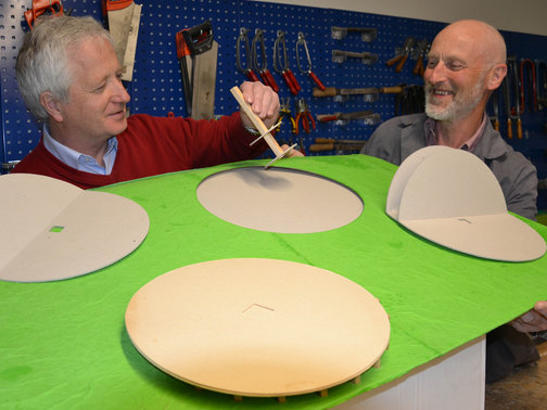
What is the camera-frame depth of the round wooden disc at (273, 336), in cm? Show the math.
Edges: (124, 326), (390, 326)
Real size parallel to the image plane ≈ 38.1 cm
Apparent size = 390 - 124 = 266 px
Focal length ≈ 450 px
Distance from the camera = focal length · real size / apparent size = 450 · 38.1 / 266 = 64.5 cm
